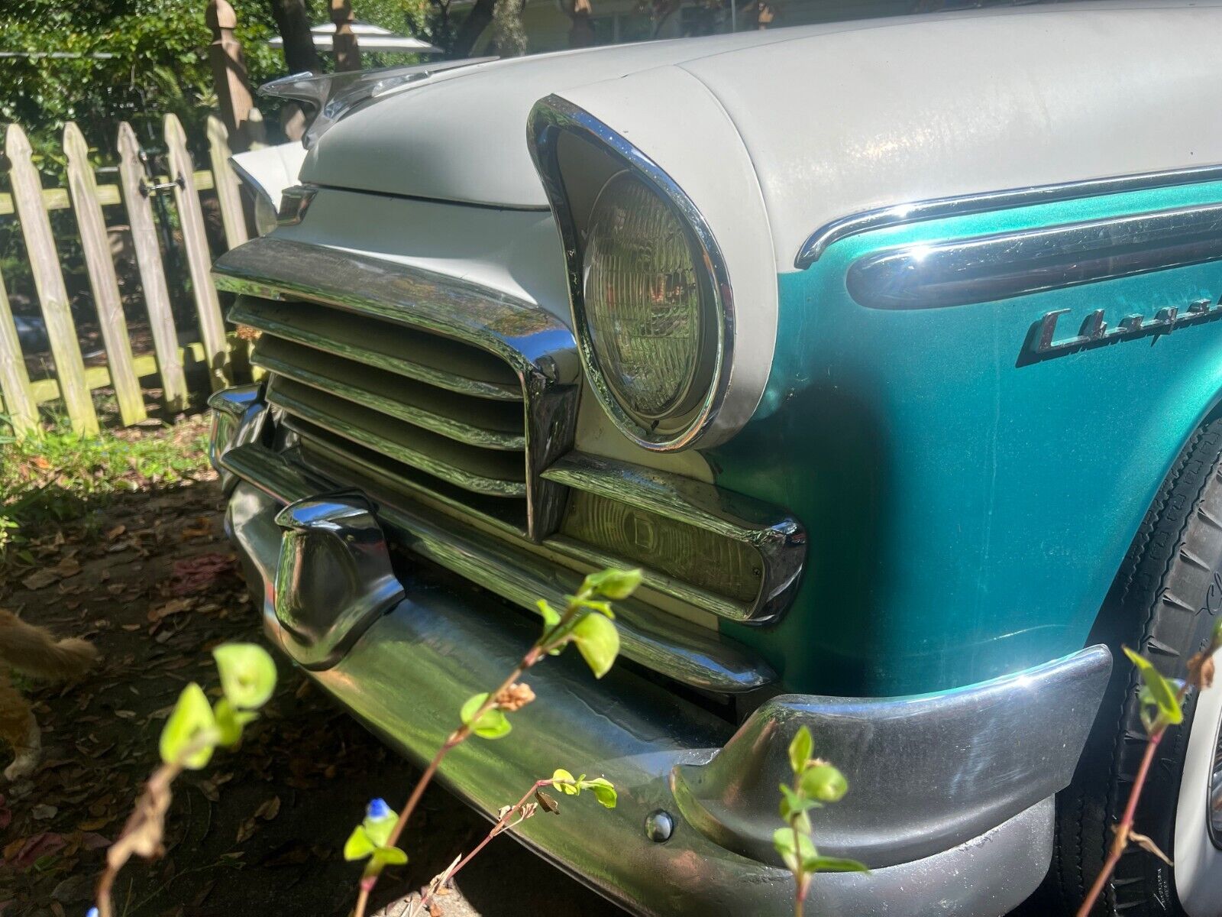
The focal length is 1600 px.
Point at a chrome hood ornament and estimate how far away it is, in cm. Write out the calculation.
Position in the image: (352, 89)
Edges: (262, 95), (494, 58)
Apparent span = sqrt((494 - 262)^2 + (95 - 58)^2) = 235 px
True span ≈ 25.0 cm
Depth = focal length * true span / apparent span = 1600 * 25.0 / 235 = 170.2 cm
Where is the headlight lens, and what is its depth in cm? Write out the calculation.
Position in the image: (647, 307)
Edges: (622, 173), (669, 429)
Apparent span = sqrt((669 - 622)^2 + (429 - 173)^2) = 260 px
True span ≈ 18.3 cm
Depth = focal length * true span / apparent span = 1600 * 18.3 / 260 = 112.6 cm
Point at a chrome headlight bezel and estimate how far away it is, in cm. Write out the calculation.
Position in the image: (572, 228)
Edges: (555, 95), (702, 438)
Apparent span = sqrt((702 - 555)^2 + (438 - 95)^2) = 373 px
True span ≈ 25.5 cm
Depth = focal length * true span / apparent span = 1600 * 25.5 / 373 = 109.4 cm
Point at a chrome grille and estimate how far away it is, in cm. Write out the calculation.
Position in the image: (480, 444)
Edges: (215, 268), (767, 669)
Apparent span = sqrt((767 - 215)^2 + (669 - 268)^2) = 682 px
True span ≈ 56.0 cm
Depth = focal length * true span / apparent span = 1600 * 56.0 / 682 = 131.4 cm
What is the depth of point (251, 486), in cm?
159.2
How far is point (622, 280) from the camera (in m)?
1.134
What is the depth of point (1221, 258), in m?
1.159
